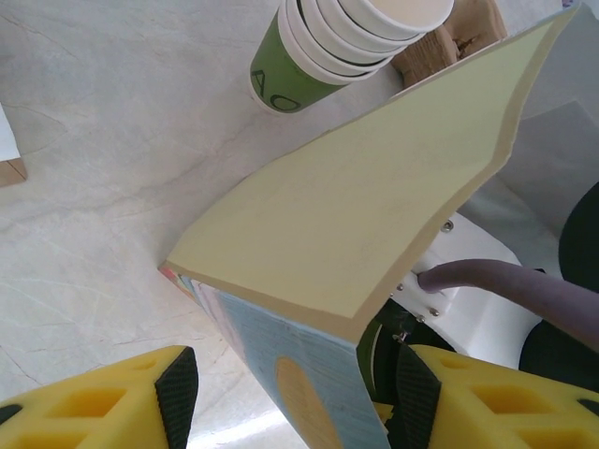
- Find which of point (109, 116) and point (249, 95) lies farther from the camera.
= point (249, 95)
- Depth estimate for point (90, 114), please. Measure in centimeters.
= 28.2
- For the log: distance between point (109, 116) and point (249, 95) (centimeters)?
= 12.4
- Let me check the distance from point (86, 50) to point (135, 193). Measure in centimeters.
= 11.8
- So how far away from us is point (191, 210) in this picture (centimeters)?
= 31.2
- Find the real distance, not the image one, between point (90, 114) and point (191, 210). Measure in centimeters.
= 10.6
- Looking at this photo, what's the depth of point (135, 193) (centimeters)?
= 29.2
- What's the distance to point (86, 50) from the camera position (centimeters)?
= 28.5
